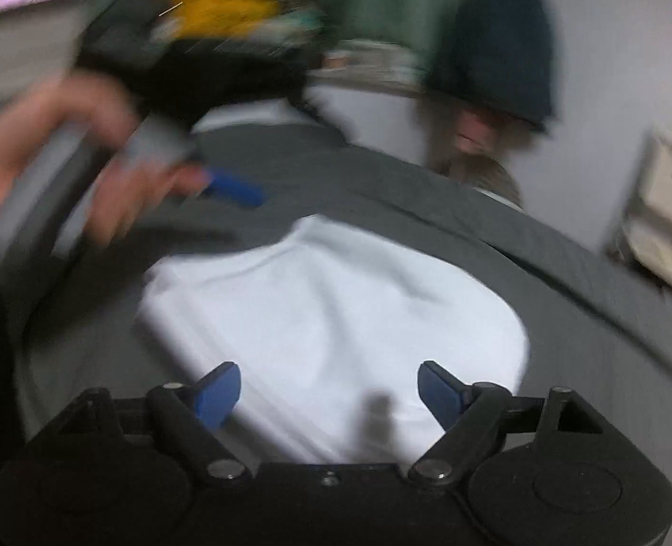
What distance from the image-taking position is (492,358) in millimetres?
240

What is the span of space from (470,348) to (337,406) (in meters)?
0.113

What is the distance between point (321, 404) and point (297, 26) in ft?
3.732

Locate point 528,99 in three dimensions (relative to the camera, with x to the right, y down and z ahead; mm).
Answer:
(711, -647, 1064)

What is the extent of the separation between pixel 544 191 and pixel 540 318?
142.9cm

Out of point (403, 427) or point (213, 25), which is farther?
point (213, 25)

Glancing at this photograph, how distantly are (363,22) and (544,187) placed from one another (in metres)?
1.067

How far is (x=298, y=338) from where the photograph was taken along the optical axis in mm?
230

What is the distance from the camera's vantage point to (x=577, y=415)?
0.072m

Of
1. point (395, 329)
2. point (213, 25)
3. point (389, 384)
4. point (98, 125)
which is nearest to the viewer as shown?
point (98, 125)

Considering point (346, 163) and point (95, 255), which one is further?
point (346, 163)

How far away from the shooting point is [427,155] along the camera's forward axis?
1.600 metres

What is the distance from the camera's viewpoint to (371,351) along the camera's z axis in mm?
230

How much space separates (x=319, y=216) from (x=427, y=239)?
12.1 centimetres

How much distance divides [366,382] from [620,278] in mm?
494

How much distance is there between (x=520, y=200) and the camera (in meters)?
1.493

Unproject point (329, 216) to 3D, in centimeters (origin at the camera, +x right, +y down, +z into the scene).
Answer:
(-0.7, -6.3, 38.9)

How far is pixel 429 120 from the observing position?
148.0 centimetres

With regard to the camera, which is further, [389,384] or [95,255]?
[95,255]

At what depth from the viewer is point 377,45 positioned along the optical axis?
1.120m

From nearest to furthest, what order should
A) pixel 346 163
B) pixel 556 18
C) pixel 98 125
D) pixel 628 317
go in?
pixel 98 125
pixel 628 317
pixel 346 163
pixel 556 18

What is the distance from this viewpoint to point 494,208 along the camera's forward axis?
1.738 ft

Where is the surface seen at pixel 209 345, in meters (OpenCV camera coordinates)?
(-0.077, 0.044, 0.206)
